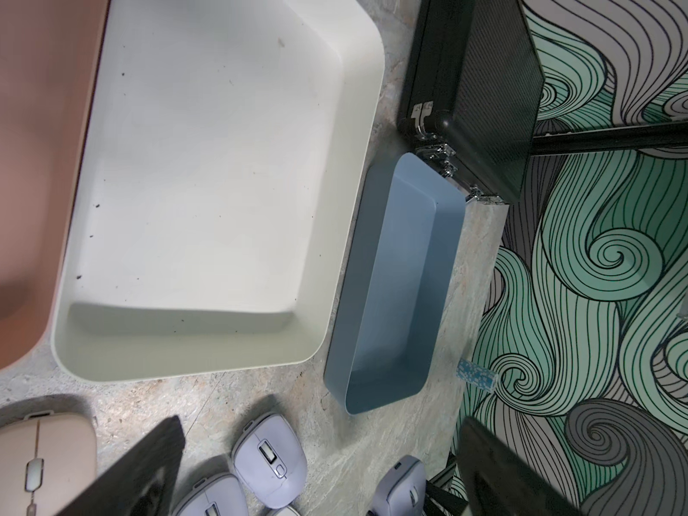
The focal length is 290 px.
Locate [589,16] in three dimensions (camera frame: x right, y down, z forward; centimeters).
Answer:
(32.1, -29.8, 41.7)

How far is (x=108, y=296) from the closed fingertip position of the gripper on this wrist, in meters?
0.158

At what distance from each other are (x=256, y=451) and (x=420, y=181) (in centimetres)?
32.5

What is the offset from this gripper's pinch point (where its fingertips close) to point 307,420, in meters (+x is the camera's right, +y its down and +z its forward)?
(-0.034, 0.120, 0.226)

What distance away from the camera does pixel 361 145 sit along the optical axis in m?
0.255

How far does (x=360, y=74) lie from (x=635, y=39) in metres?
0.444

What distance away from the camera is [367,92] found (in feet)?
0.842

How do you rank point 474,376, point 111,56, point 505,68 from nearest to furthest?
point 111,56, point 505,68, point 474,376

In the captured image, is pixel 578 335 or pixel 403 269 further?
pixel 578 335

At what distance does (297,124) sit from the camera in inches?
9.60

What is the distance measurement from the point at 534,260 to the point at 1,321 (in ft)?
2.735

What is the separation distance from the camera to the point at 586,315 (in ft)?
2.097

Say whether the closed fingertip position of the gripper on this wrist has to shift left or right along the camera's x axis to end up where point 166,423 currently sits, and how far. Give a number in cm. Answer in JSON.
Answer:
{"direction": "left", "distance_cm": 4.6}

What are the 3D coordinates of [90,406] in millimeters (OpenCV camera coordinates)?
(-163, 89, 170)

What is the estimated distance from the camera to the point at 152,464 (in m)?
0.072

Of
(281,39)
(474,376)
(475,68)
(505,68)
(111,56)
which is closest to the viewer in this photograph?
(111,56)

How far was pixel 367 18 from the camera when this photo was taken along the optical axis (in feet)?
0.760

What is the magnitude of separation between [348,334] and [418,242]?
0.180 metres

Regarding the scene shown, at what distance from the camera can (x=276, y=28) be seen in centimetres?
21.7

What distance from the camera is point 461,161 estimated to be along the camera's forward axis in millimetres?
370

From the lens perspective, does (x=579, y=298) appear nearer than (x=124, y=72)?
No

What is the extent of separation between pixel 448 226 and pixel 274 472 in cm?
36.6

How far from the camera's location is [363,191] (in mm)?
319

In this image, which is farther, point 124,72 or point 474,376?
point 474,376

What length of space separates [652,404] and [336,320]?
0.640 metres

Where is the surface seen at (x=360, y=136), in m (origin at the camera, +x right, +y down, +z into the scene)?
(0.014, -0.099, 0.255)

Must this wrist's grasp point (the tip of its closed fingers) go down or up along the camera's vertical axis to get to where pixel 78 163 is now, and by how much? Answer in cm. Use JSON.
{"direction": "up", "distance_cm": 9.2}
